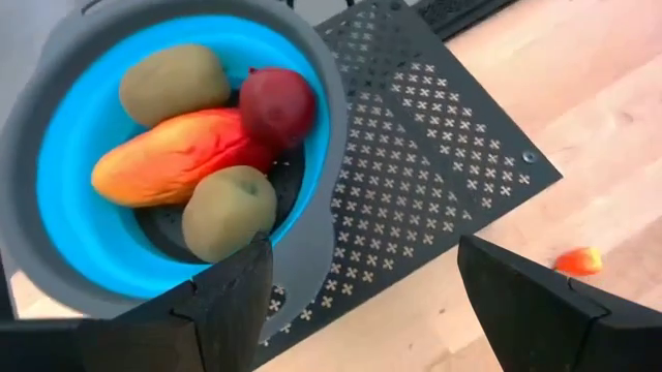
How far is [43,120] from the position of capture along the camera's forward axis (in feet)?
0.659

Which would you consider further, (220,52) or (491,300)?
(220,52)

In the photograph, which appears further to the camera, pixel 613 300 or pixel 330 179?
pixel 330 179

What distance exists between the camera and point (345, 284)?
219 millimetres

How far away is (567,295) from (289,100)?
150 mm

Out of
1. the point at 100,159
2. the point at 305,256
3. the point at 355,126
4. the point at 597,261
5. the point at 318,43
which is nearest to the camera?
the point at 305,256

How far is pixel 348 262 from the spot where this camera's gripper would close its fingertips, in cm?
11.8

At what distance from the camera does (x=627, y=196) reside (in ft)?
1.149

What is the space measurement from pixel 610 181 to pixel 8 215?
506mm

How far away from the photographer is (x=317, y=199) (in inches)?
6.08

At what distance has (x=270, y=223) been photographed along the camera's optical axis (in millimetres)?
185

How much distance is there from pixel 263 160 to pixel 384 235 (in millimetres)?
95

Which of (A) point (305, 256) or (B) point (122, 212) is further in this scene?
(B) point (122, 212)

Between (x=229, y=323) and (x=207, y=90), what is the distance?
0.176 metres

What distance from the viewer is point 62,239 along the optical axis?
0.190 m

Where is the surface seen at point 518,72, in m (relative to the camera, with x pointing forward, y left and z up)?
(0.408, -0.227, 0.143)

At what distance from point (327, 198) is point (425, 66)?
0.557ft

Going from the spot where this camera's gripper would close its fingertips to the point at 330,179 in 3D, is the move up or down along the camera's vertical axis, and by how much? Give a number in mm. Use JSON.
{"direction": "up", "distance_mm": 24}

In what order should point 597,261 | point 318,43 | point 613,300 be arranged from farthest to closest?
point 597,261 → point 318,43 → point 613,300

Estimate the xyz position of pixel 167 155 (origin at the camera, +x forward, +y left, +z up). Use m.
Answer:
(0.203, 0.101, 0.021)

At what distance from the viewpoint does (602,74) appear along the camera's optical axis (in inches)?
15.57

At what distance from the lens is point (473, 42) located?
16.82 inches

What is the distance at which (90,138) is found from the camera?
21.2 cm

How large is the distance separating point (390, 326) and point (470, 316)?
0.260 feet

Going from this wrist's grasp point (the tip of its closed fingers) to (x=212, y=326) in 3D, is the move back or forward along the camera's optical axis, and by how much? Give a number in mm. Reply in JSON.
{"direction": "back", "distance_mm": 44}

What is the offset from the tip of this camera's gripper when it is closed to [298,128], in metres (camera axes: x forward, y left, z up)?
(0.075, 0.029, 0.053)

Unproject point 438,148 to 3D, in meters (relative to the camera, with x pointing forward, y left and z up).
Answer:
(0.245, -0.076, 0.030)
